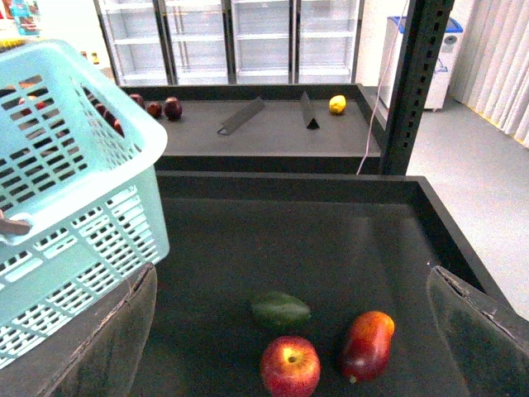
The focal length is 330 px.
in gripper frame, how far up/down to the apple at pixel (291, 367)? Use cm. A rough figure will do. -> down 33
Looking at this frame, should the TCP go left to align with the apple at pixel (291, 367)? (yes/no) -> no
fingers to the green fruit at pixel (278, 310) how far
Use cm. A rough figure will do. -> 44
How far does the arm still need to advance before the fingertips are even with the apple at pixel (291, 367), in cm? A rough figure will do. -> 19
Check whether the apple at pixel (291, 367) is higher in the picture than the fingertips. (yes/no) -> no
